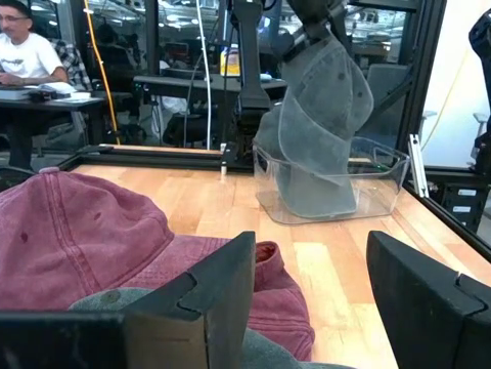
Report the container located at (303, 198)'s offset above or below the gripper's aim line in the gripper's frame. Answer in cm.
14.0 down

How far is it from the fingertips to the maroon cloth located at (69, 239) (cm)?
24.4

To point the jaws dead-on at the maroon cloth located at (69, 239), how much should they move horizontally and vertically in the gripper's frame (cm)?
18.5 to the left and 7.4 down

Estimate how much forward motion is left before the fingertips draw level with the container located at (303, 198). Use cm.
39.6

